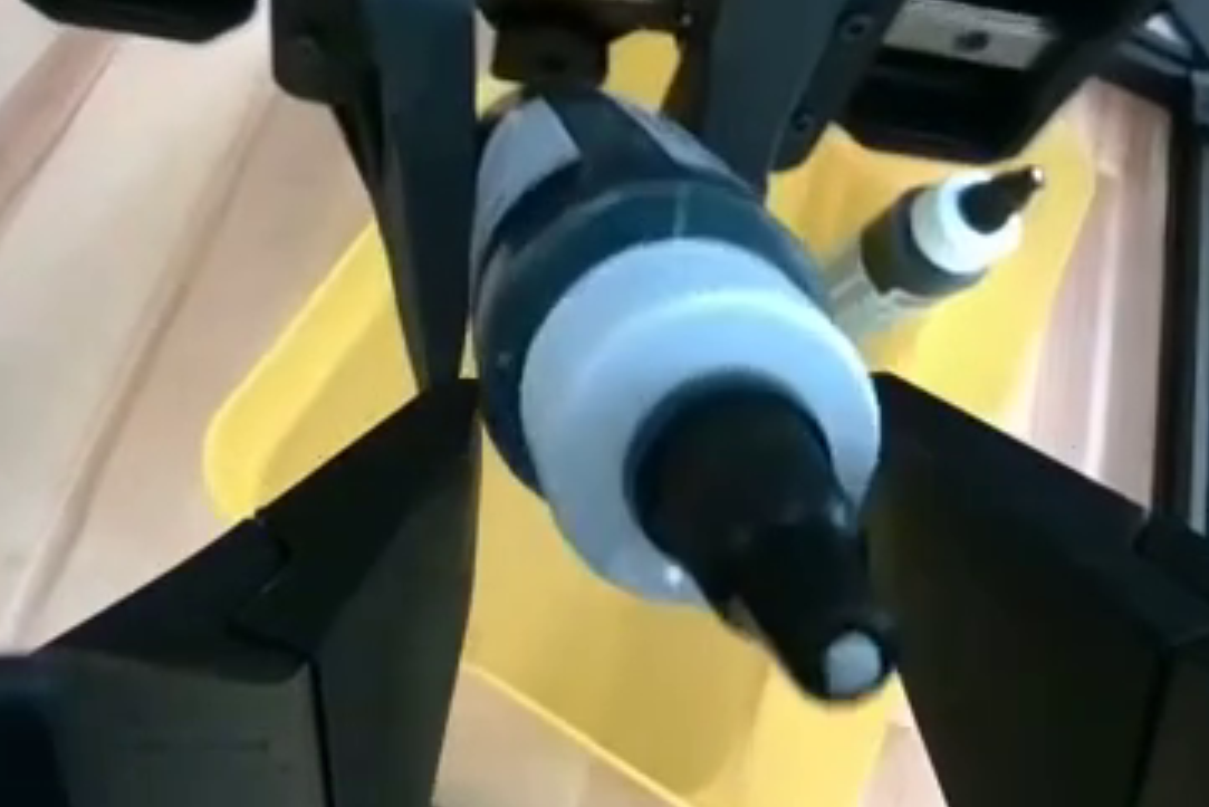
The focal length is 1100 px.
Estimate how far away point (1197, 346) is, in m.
0.42
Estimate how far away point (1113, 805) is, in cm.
6.4
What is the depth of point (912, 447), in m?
0.09
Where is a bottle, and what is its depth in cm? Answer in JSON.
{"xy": [942, 236], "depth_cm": 31.5}
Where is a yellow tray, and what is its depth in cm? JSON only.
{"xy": [631, 671], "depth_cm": 33.3}
